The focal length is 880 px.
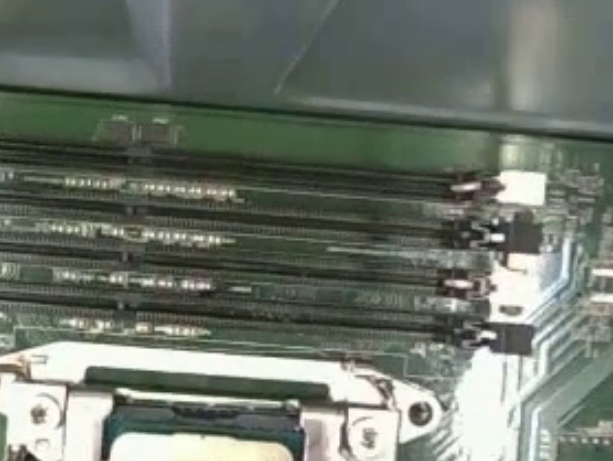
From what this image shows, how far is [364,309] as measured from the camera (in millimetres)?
195

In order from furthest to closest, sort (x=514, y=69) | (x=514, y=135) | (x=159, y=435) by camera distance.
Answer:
(x=514, y=135) > (x=159, y=435) > (x=514, y=69)

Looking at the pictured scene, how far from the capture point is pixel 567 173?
0.204m

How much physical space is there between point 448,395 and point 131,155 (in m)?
0.088

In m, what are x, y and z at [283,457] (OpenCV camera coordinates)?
(-0.005, 0.048, 0.185)

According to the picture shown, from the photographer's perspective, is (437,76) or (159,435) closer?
(437,76)

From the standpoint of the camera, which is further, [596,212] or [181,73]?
[596,212]

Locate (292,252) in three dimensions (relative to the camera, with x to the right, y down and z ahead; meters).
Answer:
(-0.003, 0.005, 0.192)

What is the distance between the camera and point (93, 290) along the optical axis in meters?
0.186

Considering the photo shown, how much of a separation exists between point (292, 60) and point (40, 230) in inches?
2.75

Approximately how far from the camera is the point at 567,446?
203 mm

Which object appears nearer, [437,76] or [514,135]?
[437,76]

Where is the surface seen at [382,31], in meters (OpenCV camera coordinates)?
(0.011, -0.029, 0.132)

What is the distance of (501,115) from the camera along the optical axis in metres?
0.192

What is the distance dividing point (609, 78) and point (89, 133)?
0.339 feet

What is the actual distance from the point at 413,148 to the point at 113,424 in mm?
88

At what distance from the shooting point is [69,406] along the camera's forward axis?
0.180 m

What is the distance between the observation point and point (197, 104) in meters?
0.191

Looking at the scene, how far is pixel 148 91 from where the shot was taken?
18.6 centimetres

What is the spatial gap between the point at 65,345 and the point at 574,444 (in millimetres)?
116

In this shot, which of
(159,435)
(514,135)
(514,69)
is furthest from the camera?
(514,135)

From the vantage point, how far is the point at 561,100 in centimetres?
17.4

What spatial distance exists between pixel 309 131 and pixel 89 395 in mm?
74
